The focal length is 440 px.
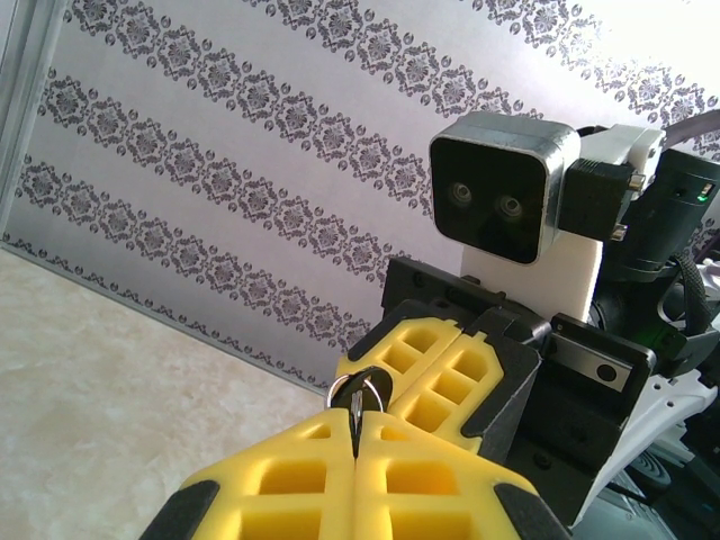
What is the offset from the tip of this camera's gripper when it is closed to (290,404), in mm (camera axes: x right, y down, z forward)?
(-87, 149, 526)

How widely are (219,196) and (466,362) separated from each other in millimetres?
594

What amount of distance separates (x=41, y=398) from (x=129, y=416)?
0.276ft

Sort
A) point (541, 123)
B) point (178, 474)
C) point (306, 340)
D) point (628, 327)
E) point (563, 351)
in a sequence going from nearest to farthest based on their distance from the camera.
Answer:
point (541, 123), point (563, 351), point (628, 327), point (178, 474), point (306, 340)

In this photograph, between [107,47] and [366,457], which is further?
[107,47]

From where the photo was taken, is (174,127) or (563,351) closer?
(563,351)

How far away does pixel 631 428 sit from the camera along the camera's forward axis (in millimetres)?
418

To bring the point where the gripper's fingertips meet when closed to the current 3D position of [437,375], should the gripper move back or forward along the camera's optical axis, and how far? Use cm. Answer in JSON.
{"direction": "forward", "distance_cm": 4.1}

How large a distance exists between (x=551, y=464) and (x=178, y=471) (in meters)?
0.394

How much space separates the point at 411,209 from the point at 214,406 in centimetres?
38.7

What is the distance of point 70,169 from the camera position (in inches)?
25.84

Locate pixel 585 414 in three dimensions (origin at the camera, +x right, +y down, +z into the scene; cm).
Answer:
(8.1, 4.9, 15.2)

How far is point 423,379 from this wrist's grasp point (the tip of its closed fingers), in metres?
0.045

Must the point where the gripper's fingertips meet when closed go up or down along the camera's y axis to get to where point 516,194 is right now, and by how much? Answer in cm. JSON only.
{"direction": "up", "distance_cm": 5.9}

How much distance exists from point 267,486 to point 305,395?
0.603 meters

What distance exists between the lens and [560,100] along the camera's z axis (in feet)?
2.021

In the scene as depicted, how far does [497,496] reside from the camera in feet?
0.198

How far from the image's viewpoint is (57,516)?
0.350 metres

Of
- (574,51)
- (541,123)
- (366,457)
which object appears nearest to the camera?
(366,457)

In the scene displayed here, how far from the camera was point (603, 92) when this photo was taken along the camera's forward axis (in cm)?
61.2

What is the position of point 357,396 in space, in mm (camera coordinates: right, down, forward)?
(1, 32, 114)

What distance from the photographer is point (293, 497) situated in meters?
0.060

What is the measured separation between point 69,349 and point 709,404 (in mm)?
673

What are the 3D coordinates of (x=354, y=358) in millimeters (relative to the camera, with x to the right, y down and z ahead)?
(1, 28, 144)

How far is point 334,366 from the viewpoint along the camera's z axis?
0.757 metres

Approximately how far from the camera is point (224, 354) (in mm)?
643
